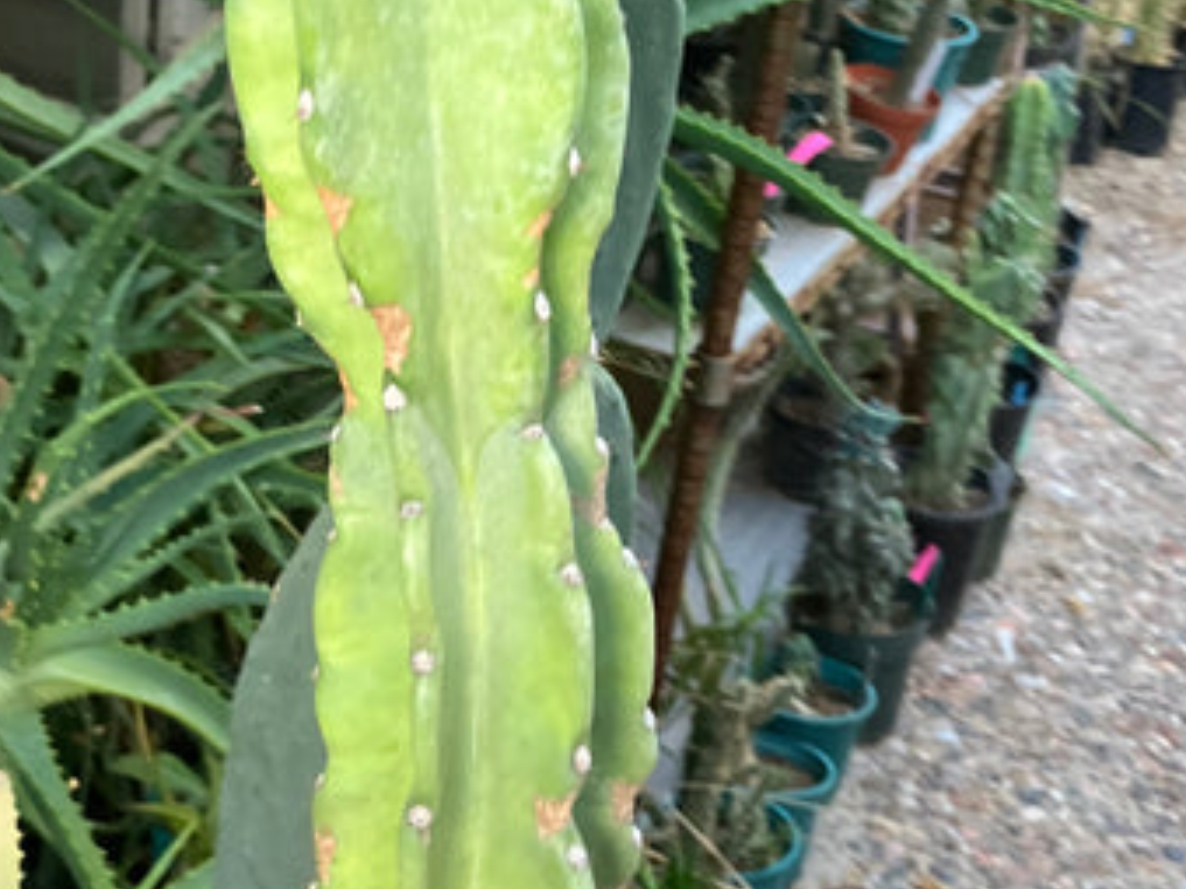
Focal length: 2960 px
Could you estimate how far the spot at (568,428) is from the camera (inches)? Around 37.8 in
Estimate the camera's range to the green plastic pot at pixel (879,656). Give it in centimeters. Around 198.0 cm
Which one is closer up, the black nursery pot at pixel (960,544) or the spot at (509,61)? The spot at (509,61)
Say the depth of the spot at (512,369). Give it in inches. Around 37.1 in
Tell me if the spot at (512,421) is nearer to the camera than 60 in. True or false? True
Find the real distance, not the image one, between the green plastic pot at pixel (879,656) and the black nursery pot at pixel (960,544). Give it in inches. Around 6.7 in
